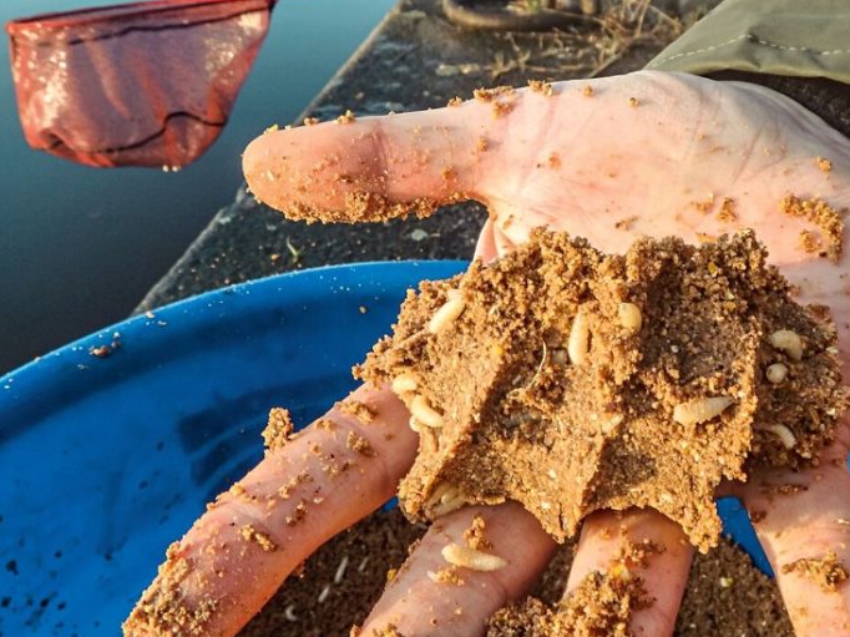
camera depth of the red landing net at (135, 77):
164 centimetres
